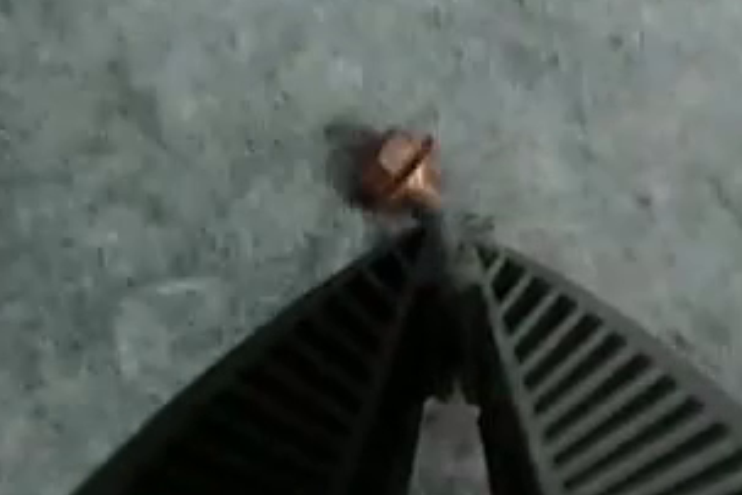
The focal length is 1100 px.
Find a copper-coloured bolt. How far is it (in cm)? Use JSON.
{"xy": [402, 177], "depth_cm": 22.1}
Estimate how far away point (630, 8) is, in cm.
31.8
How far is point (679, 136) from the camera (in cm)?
29.8
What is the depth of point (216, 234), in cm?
20.4
